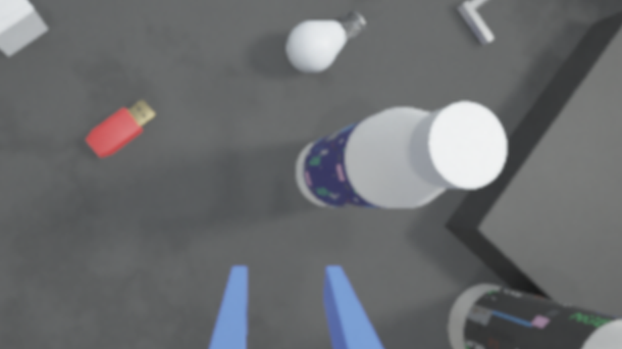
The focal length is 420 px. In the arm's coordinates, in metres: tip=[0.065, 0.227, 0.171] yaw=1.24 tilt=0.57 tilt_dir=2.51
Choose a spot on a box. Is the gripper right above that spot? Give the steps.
Box: pixel (607, 173)
Spot straight below the gripper: (227, 241)
Offset right in the picture ≈ 0.253 m
Offset up in the picture ≈ 0.043 m
Picture right, in the arm's axes = (cos(yaw), sin(yaw)) = (cos(1.24), sin(1.24)) = (0.325, 0.946)
Picture up, in the arm's axes = (-sin(yaw), cos(yaw)) = (-0.946, 0.325)
Move = offset right * picture right + offset up * picture up = 0.253 * (0.325, 0.946) + 0.043 * (-0.946, 0.325) = (0.042, 0.253) m
New position = tip + move = (0.065, 0.227) + (0.042, 0.253) = (0.107, 0.480) m
Length of the move = sqrt(0.042^2 + 0.253^2) = 0.256 m
Lined up (within 0.02 m)? 0.256 >= 0.02, so no
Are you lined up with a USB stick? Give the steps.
USB stick: pixel (120, 128)
Spot straight below the gripper: (227, 241)
Offset right in the picture ≈ -0.066 m
Offset up in the picture ≈ 0.068 m
Picture right, in the arm's axes = (cos(yaw), sin(yaw)) = (cos(1.24), sin(1.24)) = (0.325, 0.946)
Picture up, in the arm's axes = (-sin(yaw), cos(yaw)) = (-0.946, 0.325)
Move = offset right * picture right + offset up * picture up = -0.066 * (0.325, 0.946) + 0.068 * (-0.946, 0.325) = (-0.086, -0.040) m
New position = tip + move = (0.065, 0.227) + (-0.086, -0.040) = (-0.021, 0.187) m
Length of the move = sqrt((-0.086)^2 + (-0.040)^2) = 0.095 m
Lined up (within 0.02 m)? 0.095 >= 0.02, so no
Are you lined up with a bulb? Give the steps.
Bulb: pixel (322, 42)
Spot straight below the gripper: (227, 241)
Offset right in the picture ≈ 0.053 m
Offset up in the picture ≈ 0.121 m
Picture right, in the arm's axes = (cos(yaw), sin(yaw)) = (cos(1.24), sin(1.24)) = (0.325, 0.946)
Picture up, in the arm's axes = (-sin(yaw), cos(yaw)) = (-0.946, 0.325)
Move = offset right * picture right + offset up * picture up = 0.053 * (0.325, 0.946) + 0.121 * (-0.946, 0.325) = (-0.097, 0.089) m
New position = tip + move = (0.065, 0.227) + (-0.097, 0.089) = (-0.032, 0.316) m
Length of the move = sqrt((-0.097)^2 + 0.089^2) = 0.132 m
Lined up (within 0.02 m)? 0.132 >= 0.02, so no
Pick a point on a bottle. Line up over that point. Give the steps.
Bottle: pixel (403, 157)
Spot straight below the gripper: (227, 241)
Offset right in the picture ≈ 0.053 m
Offset up in the picture ≈ 0.042 m
Picture right, in the arm's axes = (cos(yaw), sin(yaw)) = (cos(1.24), sin(1.24)) = (0.325, 0.946)
Picture up, in the arm's axes = (-sin(yaw), cos(yaw)) = (-0.946, 0.325)
Move = offset right * picture right + offset up * picture up = 0.053 * (0.325, 0.946) + 0.042 * (-0.946, 0.325) = (-0.023, 0.064) m
New position = tip + move = (0.065, 0.227) + (-0.023, 0.064) = (0.042, 0.291) m
Length of the move = sqrt((-0.023)^2 + 0.064^2) = 0.068 m
Lined up before moving (within 0.02 m)? 0.068 >= 0.02, so no
